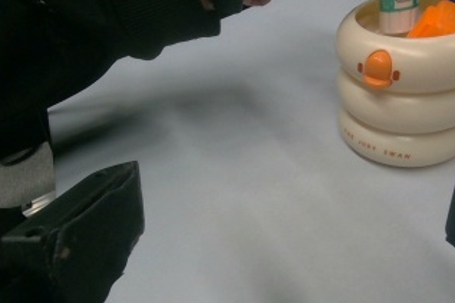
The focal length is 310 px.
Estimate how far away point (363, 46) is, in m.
0.19
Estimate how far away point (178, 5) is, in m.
0.23
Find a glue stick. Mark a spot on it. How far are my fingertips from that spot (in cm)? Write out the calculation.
Where the fingertips would meet: at (286, 174), depth ~ 11.2 cm
Glue stick: at (396, 19), depth ~ 21.4 cm
Ahead = object depth - fingertip depth = 21.4 - 11.2 = 10.2 cm
Right of the fingertips ~ 8.4 cm
Down from the fingertips ~ -10.1 cm
Distance = sqrt(ahead**2 + right**2 + down**2) = sqrt(10.2**2 + 8.4**2 + (-10.1)**2) = 16.6 cm
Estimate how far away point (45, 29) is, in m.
0.24
